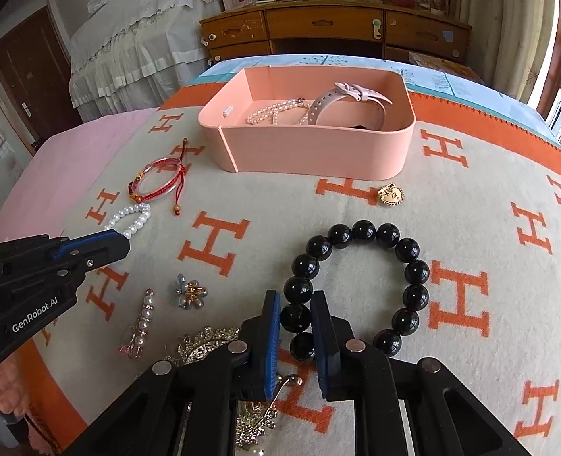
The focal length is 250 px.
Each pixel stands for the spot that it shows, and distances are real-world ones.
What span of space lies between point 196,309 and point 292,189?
113mm

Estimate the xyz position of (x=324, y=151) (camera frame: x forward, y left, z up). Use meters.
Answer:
(0.171, -0.031, 0.055)

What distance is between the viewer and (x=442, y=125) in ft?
0.696

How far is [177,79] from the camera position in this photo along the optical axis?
3.557 feet

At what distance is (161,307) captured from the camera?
0.503 ft

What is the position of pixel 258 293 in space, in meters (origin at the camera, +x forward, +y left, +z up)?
(0.148, 0.014, -0.040)

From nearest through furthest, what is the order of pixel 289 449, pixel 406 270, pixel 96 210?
pixel 289 449 < pixel 406 270 < pixel 96 210

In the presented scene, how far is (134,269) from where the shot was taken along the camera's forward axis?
17.6 centimetres

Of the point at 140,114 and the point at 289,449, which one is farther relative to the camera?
the point at 140,114

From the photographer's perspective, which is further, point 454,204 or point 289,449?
point 454,204

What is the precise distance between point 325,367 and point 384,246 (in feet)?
0.334

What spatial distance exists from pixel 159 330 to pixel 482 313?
21.4 centimetres

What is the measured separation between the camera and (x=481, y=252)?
0.132 meters

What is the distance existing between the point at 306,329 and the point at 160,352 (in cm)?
9.9

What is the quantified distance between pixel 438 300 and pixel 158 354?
0.183 m

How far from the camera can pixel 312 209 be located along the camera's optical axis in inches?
6.93

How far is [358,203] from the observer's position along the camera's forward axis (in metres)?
0.172

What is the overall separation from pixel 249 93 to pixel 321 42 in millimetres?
881

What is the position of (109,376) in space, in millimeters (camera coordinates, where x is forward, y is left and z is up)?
(128, 133, -110)

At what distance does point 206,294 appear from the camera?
15.3cm

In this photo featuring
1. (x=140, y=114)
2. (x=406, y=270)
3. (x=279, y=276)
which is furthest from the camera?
(x=140, y=114)

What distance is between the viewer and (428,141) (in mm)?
200

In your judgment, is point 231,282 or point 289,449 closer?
point 289,449
